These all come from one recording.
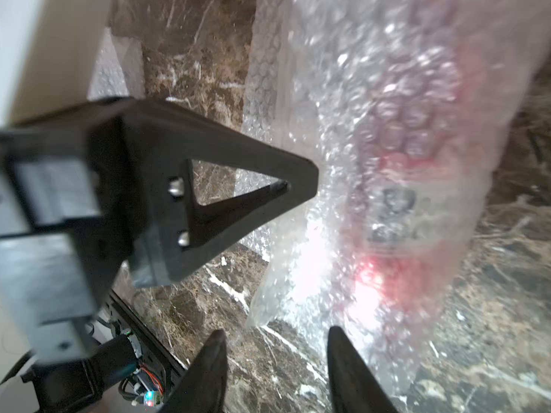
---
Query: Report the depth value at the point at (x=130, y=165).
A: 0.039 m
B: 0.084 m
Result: B
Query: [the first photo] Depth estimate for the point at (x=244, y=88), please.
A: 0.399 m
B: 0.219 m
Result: B
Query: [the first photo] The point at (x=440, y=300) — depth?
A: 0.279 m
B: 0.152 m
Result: B
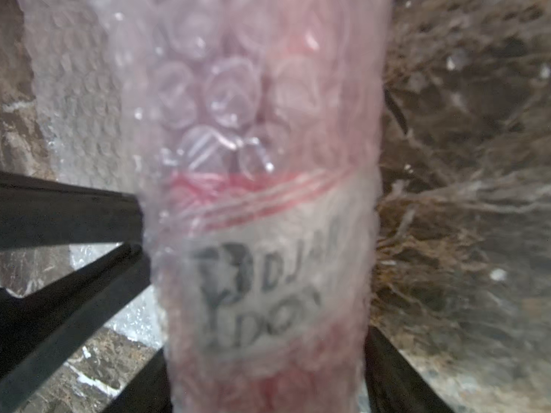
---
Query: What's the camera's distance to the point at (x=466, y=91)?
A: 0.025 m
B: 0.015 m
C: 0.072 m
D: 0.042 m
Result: C
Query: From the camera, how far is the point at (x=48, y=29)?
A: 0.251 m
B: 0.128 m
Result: B
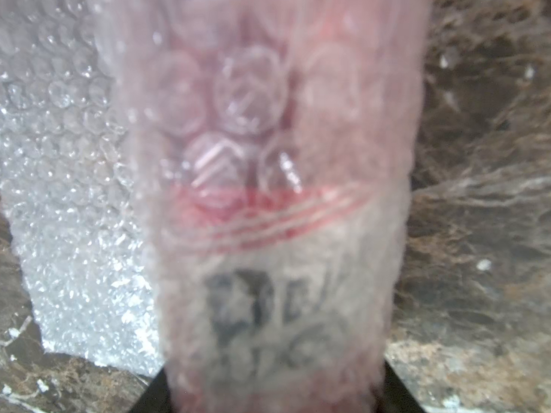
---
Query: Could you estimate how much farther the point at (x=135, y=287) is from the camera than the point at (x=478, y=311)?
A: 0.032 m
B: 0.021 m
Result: A
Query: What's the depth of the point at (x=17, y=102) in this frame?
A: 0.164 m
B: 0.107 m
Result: B
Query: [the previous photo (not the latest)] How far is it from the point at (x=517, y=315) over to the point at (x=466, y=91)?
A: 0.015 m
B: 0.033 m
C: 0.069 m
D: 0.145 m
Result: C
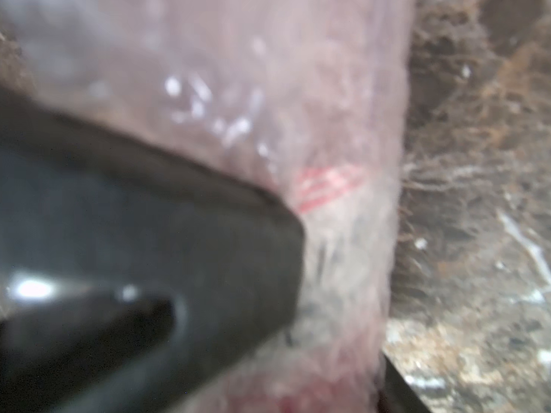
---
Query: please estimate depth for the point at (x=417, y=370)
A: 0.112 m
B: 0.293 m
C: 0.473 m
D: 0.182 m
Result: A
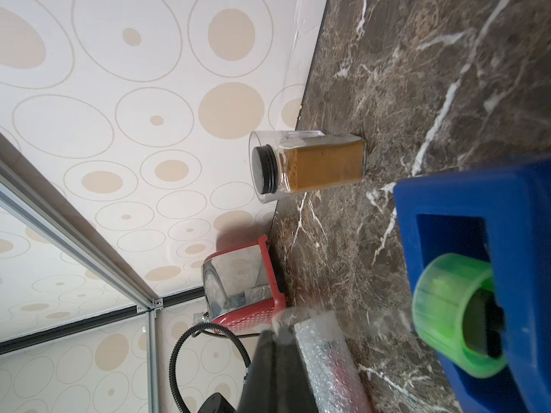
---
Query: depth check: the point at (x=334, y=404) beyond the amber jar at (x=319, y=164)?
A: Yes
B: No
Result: A
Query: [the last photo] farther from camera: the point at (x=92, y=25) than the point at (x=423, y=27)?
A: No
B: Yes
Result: B
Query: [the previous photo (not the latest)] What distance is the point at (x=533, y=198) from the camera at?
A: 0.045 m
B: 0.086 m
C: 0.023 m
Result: B
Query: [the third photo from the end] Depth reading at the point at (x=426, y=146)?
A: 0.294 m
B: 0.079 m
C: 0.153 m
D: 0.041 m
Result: B
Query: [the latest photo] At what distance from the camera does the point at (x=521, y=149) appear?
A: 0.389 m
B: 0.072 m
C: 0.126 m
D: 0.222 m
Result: C
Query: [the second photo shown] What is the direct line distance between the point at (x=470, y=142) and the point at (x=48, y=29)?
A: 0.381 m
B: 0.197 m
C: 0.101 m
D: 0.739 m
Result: B
